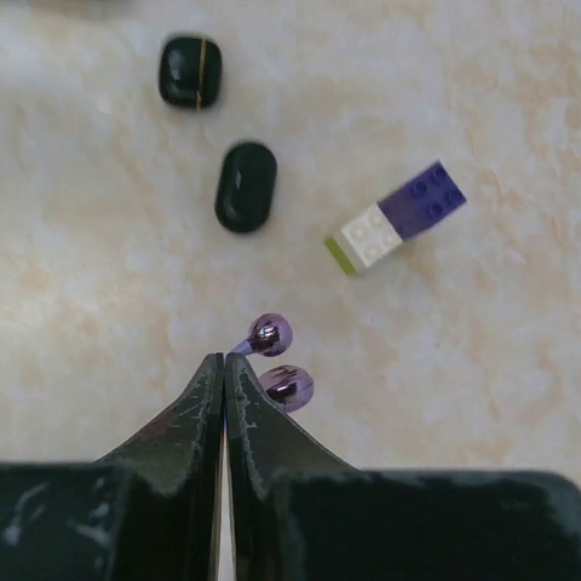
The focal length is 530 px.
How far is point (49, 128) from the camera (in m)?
0.365
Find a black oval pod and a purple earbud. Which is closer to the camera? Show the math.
Black oval pod: at (245, 182), depth ~ 35.7 cm
Purple earbud: at (270, 338), depth ~ 14.9 cm
Comparison: 14.9 < 35.7
Closer: purple earbud
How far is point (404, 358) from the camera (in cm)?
38.8
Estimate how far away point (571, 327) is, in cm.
41.2
